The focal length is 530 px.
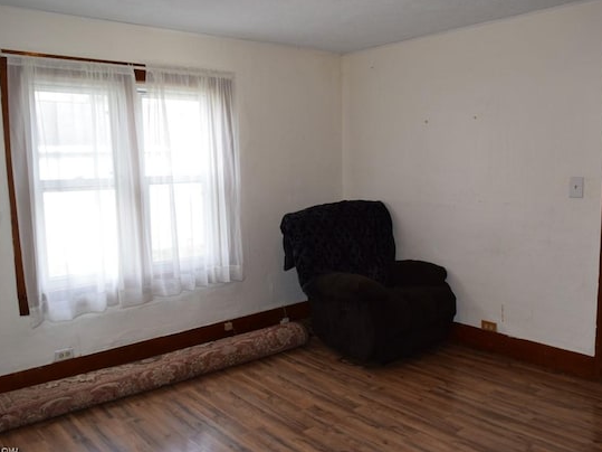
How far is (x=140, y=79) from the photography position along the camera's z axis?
358cm

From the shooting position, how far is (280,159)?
175 inches

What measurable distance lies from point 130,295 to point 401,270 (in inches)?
80.2

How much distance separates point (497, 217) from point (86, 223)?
109 inches

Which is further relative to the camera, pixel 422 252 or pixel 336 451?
pixel 422 252

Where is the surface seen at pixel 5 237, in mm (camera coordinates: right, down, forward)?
(-1743, 69, 3161)

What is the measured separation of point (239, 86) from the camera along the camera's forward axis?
411 centimetres

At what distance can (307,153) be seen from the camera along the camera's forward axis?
4.62m

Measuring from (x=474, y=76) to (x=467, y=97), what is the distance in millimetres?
154

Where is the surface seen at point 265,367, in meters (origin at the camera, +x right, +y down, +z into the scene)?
(-0.25, 1.00, 3.74)

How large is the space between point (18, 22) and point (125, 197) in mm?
1173

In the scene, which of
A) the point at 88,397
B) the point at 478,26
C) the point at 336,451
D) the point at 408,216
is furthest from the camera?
the point at 408,216

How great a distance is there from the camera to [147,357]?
3801 millimetres

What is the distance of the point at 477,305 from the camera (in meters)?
3.94

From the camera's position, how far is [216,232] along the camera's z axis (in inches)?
156

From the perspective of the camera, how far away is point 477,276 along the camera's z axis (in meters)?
3.91

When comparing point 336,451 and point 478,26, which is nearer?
point 336,451

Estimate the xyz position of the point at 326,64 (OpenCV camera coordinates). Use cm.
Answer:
(23, -143, 469)

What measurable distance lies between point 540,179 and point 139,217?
2.69 meters

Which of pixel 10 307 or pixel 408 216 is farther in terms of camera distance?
pixel 408 216

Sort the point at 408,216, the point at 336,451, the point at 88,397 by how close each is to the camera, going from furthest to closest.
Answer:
the point at 408,216 > the point at 88,397 > the point at 336,451

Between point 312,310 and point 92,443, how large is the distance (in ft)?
5.90

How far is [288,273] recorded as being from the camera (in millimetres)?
4609
